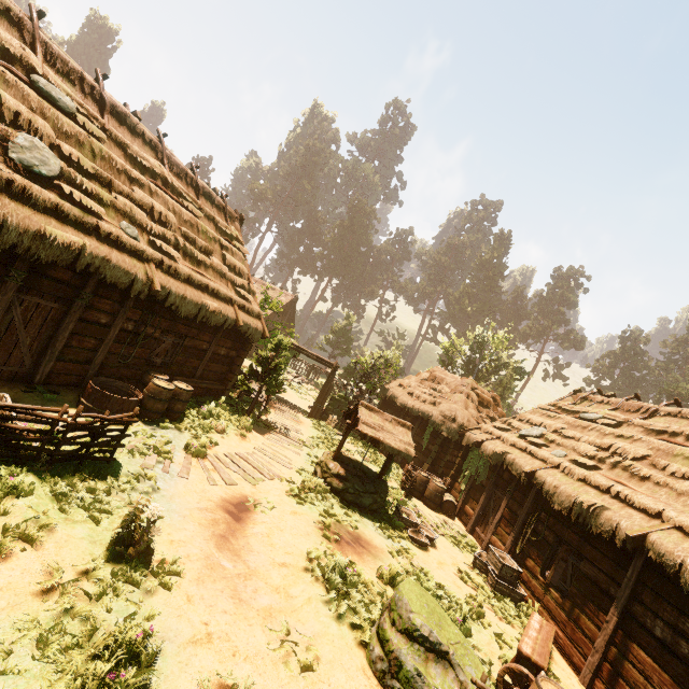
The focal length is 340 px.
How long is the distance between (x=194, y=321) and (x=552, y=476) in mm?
12869

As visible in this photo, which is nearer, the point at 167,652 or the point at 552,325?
the point at 167,652

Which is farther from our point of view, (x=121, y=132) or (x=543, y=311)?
(x=543, y=311)

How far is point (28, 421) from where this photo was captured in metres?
5.29

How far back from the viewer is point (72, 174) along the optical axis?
26.1 ft

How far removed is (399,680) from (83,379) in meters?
9.81

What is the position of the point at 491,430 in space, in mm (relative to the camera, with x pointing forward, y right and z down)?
(16266, 6938, 4041)

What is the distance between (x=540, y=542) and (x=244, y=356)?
12516mm

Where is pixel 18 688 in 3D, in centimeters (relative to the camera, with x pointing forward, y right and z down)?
(300, -283, 299)

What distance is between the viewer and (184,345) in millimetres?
12086

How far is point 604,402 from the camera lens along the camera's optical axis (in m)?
15.3

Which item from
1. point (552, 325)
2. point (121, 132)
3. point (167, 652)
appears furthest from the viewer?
point (552, 325)

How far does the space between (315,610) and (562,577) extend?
7.66 metres

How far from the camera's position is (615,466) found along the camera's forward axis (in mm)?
10336

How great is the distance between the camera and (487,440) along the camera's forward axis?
1545 cm

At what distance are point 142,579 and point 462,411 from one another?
16.1m

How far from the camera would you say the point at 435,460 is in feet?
59.0

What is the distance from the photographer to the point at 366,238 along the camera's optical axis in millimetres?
62531

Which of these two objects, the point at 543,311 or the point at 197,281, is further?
the point at 543,311

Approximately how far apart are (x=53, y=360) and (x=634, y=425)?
1828cm

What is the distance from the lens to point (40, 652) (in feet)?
10.9

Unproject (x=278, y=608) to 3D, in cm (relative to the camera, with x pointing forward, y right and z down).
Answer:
(552, -106, 423)

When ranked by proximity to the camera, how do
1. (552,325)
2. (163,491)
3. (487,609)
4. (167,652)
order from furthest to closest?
(552,325), (487,609), (163,491), (167,652)
